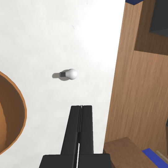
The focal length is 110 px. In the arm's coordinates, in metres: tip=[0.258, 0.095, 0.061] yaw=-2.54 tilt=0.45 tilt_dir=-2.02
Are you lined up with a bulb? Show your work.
Bulb: pixel (69, 74)
Where the gripper would land: (61, 80)
Error right in the image ≈ 0.015 m
Error up in the image ≈ 0.017 m
Image right, in the arm's axes = (cos(yaw), sin(yaw)) = (cos(-2.54), sin(-2.54)) = (-0.824, -0.566)
Image up, in the arm's axes = (-sin(yaw), cos(yaw)) = (0.566, -0.824)
Move = error right · image right + error up · image up = 0.015 · (-0.824, -0.566) + 0.017 · (0.566, -0.824) = (-0.003, -0.022) m
Goal = tip + move = (0.258, 0.095) + (-0.003, -0.022) = (0.255, 0.073) m
Distance to move = √((-0.003)² + (-0.022)²) = 0.022 m
Lined up (within 0.02 m)? 0.022 ≥ 0.02, so no
